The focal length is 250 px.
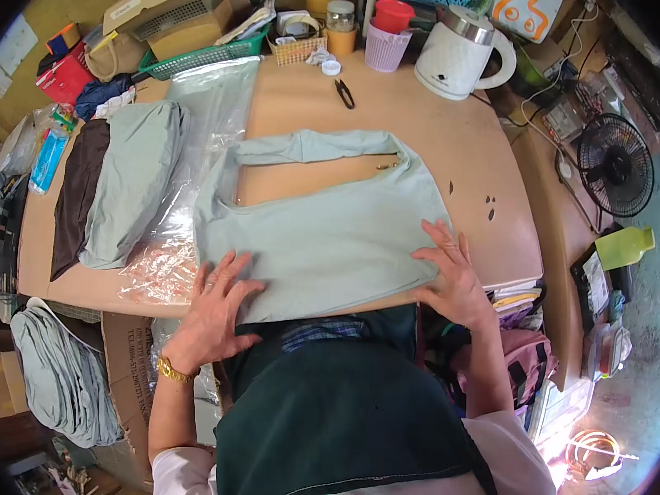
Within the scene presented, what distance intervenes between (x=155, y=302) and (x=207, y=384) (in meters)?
0.477

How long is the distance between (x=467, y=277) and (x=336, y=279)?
18.2cm

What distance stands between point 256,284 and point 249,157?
0.201 m

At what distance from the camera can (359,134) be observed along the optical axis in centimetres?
38.2

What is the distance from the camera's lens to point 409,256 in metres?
0.362

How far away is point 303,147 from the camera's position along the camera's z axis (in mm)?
387

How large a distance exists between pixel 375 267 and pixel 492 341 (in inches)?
8.09

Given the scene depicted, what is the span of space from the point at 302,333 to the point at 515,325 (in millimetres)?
525

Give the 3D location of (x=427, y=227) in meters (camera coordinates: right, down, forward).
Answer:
(0.141, -0.029, 0.347)

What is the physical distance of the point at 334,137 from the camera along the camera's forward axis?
0.384 metres

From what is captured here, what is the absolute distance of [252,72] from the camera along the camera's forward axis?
445mm

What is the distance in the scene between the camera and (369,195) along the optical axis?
0.383m

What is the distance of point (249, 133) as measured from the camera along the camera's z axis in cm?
41.8

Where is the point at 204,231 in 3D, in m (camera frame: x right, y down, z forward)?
(-0.191, -0.026, 0.351)

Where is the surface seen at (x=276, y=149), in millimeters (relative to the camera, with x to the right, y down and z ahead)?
(-83, -154, 372)

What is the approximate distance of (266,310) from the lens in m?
0.330

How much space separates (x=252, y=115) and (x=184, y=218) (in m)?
0.231

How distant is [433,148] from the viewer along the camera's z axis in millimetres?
427
